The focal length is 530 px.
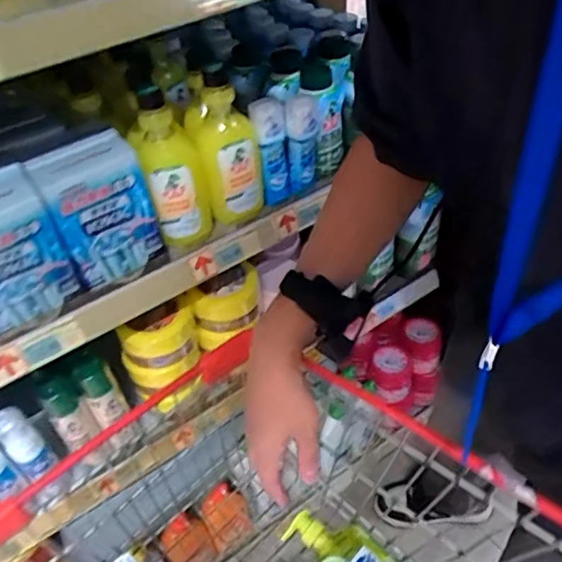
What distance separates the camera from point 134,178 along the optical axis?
597mm

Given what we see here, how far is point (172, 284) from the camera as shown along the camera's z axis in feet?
2.32

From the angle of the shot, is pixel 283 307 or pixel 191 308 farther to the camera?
pixel 191 308

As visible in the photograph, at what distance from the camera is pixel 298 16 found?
37.79 inches

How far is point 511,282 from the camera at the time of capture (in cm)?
32.1

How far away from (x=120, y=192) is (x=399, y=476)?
1.01m

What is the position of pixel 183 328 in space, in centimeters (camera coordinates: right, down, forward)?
(-14.5, 7.0, 79.6)

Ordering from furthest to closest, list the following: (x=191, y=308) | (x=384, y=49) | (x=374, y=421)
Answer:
(x=374, y=421), (x=191, y=308), (x=384, y=49)

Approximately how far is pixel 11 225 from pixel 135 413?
0.746 ft

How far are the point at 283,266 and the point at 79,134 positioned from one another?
45.1 cm

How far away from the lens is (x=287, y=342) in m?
0.47

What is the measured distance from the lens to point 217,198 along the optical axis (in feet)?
2.31

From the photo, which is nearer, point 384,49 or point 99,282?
point 384,49

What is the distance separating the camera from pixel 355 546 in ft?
2.34

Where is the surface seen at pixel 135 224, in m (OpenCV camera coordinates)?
(-0.171, -0.067, 0.628)

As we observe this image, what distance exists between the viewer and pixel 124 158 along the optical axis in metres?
0.59

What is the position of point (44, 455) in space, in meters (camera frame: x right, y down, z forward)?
(-0.336, 0.248, 0.759)

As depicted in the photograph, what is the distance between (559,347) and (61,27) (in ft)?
1.49

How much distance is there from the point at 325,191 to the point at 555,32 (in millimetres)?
589

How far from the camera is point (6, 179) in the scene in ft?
1.81

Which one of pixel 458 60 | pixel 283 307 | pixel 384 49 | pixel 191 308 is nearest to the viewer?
pixel 458 60

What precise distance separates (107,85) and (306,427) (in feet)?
1.59

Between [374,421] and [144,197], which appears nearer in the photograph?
[144,197]
